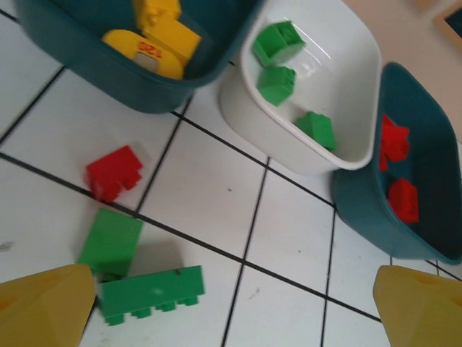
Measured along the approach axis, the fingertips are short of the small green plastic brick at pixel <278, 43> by 27 centimeters.
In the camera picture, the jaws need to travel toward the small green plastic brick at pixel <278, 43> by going up.
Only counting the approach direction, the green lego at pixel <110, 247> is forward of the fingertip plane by 8 centimeters.
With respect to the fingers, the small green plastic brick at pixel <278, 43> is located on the right.
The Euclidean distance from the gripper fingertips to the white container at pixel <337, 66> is 40 centimeters.
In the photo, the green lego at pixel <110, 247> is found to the left of the gripper.
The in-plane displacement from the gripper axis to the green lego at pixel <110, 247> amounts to 8 centimeters left and 5 centimeters down.
